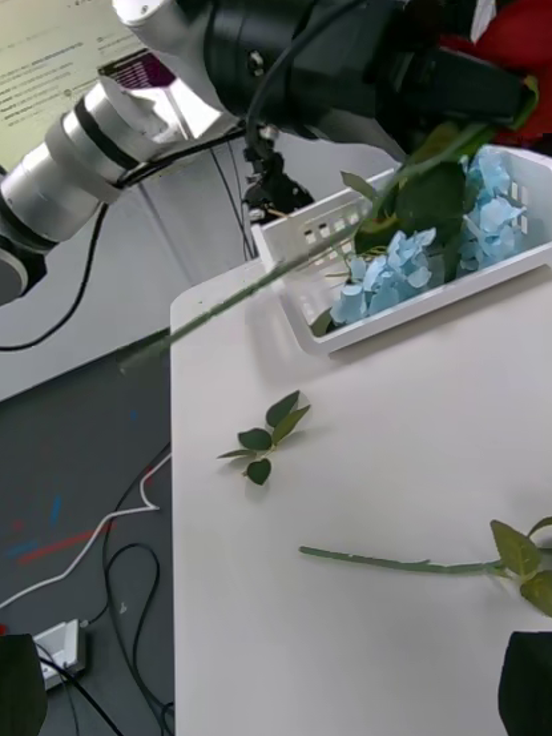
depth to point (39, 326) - 255 cm.
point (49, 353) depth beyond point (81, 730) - 146 cm.
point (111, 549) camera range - 165 cm.
